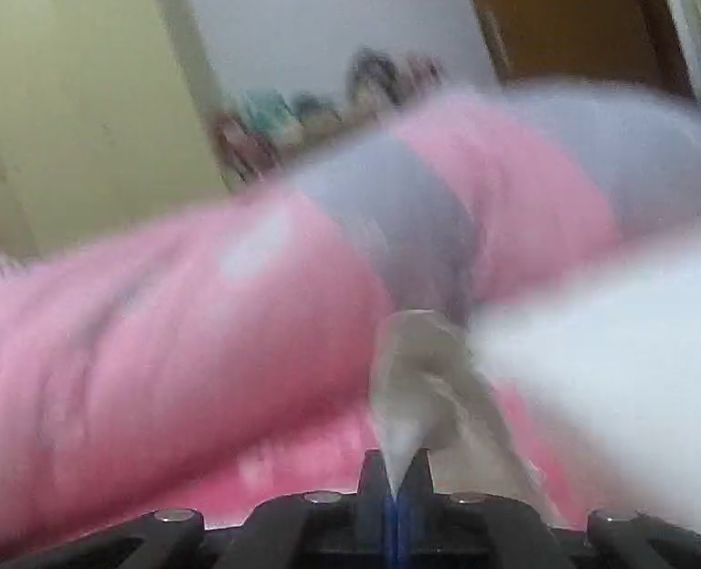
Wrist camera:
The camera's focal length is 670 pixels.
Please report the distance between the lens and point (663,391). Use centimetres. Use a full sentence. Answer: Point (663,391) appears at a camera distance of 20.3 cm.
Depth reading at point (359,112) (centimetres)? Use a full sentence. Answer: The range from the camera to point (359,112) is 230.2 cm.
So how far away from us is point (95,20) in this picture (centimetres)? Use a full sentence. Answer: The estimated depth of point (95,20) from the camera is 199.9 cm.
